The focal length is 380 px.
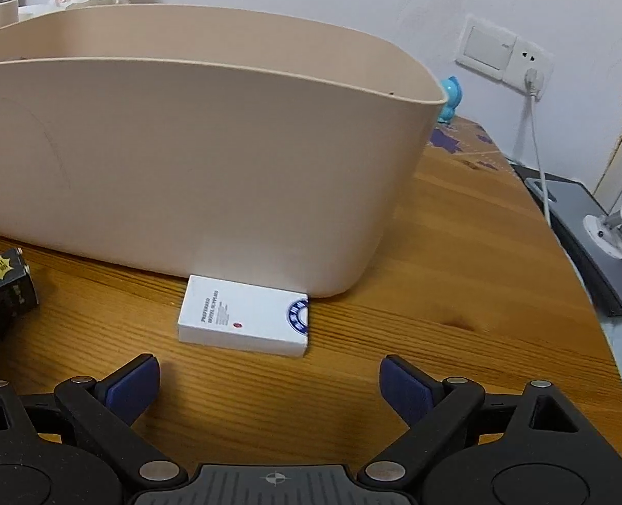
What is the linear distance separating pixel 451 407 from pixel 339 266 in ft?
0.345

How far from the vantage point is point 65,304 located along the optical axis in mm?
165

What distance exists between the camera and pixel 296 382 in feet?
0.544

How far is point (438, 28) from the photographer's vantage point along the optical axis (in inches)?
19.69

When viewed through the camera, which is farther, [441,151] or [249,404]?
[441,151]

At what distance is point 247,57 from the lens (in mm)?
285

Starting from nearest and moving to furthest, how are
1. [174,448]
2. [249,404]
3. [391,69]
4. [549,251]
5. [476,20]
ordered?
[174,448], [249,404], [391,69], [549,251], [476,20]

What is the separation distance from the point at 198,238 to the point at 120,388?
0.083 m

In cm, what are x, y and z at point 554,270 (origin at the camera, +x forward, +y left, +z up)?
(29.3, -21.9, -1.3)

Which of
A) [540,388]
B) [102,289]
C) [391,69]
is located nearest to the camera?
[540,388]

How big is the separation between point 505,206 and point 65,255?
38.4 centimetres

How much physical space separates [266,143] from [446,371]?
0.475 ft

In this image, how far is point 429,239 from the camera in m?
0.276

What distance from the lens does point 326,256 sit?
171 mm

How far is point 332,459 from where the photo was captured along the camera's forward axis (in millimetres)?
141

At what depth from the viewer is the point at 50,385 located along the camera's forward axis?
13.1 cm

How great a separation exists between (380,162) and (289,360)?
9.7 cm

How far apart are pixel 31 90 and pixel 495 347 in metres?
0.269

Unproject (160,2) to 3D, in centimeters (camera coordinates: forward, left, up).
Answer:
(49.2, 23.2, 41.2)

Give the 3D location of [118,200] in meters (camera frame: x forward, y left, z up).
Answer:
(0.149, 0.082, 0.023)

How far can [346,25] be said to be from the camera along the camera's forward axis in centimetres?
51.3

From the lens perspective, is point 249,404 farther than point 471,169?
No

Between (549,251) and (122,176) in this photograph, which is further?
(549,251)
